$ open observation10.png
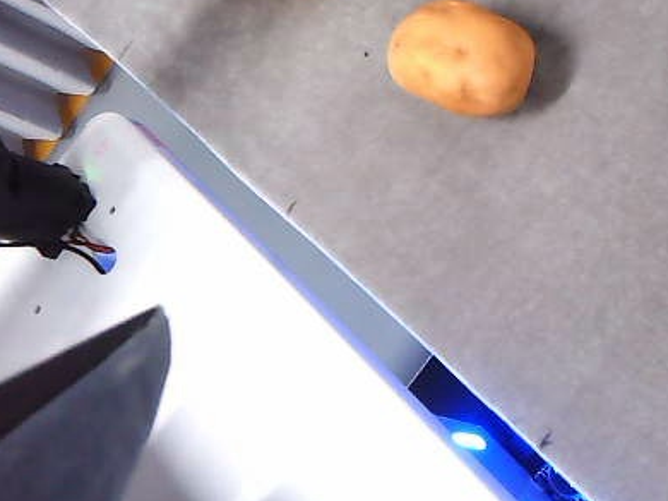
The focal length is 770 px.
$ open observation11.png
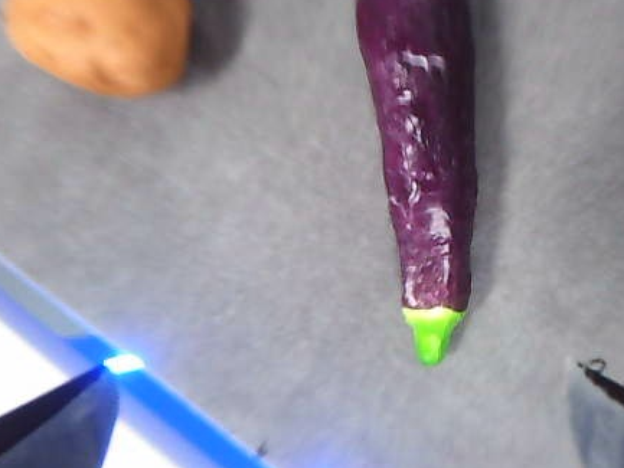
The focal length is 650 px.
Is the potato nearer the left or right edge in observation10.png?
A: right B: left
A
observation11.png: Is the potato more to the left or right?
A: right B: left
B
